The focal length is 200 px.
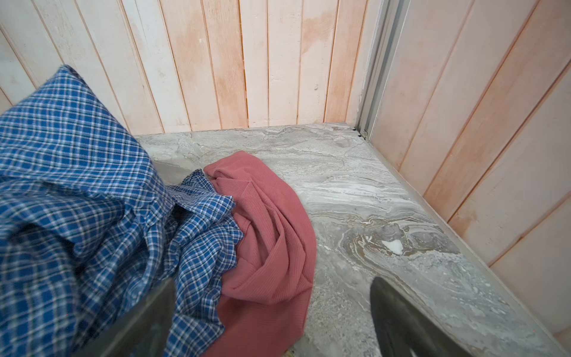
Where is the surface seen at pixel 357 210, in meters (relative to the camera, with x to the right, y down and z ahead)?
(0.113, 0.044, 0.264)

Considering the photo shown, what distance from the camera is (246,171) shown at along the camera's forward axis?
0.280 m

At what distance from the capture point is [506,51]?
22.6cm

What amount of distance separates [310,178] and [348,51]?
283 millimetres

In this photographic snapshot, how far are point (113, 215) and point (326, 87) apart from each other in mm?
443

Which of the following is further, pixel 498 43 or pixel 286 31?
pixel 286 31

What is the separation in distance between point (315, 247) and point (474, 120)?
0.871 feet

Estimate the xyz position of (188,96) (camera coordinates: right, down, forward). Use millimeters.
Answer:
(-182, -161, 436)

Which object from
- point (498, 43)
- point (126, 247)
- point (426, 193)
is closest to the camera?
point (126, 247)

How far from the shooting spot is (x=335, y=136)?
418 mm

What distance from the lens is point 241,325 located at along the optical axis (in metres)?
0.152

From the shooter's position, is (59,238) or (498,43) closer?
(59,238)

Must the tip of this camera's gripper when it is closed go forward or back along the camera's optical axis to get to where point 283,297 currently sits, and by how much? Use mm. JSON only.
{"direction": "forward", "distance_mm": 69}

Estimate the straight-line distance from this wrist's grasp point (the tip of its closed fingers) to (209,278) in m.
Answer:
0.072

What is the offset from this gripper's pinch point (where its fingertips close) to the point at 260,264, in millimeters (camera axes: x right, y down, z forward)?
(-9, 22, 78)

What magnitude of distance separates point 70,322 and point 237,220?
0.409ft

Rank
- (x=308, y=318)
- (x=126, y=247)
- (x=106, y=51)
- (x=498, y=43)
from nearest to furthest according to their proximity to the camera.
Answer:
(x=126, y=247) → (x=308, y=318) → (x=498, y=43) → (x=106, y=51)

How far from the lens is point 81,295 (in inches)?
4.35

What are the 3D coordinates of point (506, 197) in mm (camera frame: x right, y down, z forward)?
(276, 25, 234)

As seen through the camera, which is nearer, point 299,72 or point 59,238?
point 59,238

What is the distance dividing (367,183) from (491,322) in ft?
0.578

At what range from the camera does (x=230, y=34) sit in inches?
15.10

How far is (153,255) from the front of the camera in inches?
5.06

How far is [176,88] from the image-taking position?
42.6 centimetres

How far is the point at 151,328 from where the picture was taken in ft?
0.218

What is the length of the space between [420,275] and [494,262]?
141mm

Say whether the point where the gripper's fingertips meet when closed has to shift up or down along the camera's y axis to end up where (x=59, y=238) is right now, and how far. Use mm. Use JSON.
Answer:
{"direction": "up", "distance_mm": 17}
